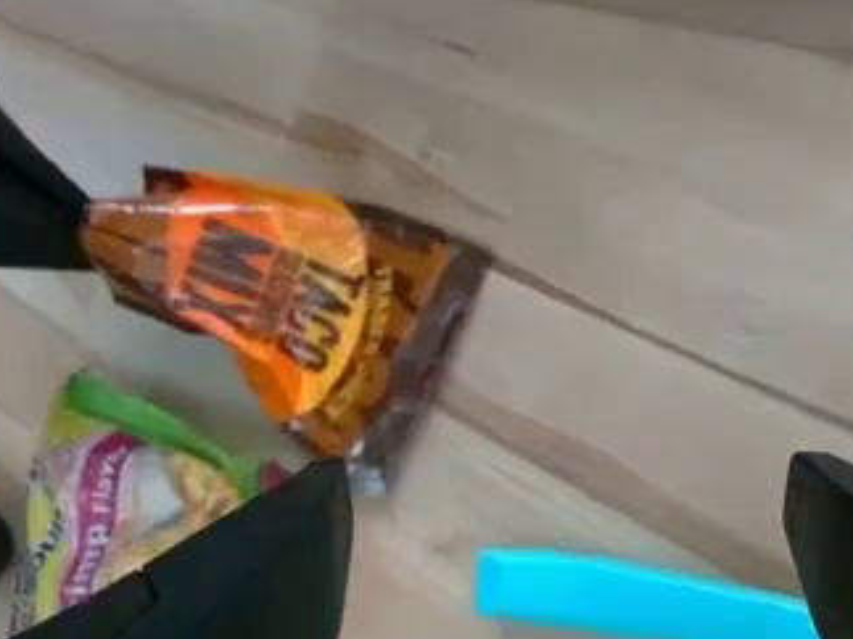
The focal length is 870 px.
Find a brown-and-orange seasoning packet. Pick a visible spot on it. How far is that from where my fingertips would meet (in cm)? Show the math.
Where the fingertips would meet: at (591, 504), depth ~ 10.9 cm
Brown-and-orange seasoning packet: at (291, 270), depth ~ 25.3 cm
Ahead = object depth - fingertip depth = 25.3 - 10.9 = 14.4 cm
Right of the fingertips ~ -7.4 cm
Down from the fingertips ~ -4.4 cm
Straight-line distance = sqrt(ahead**2 + right**2 + down**2) = sqrt(14.4**2 + (-7.4)**2 + (-4.4)**2) = 16.8 cm
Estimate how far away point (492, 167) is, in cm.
24.9
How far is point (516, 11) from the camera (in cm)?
24.9
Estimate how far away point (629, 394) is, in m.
0.23
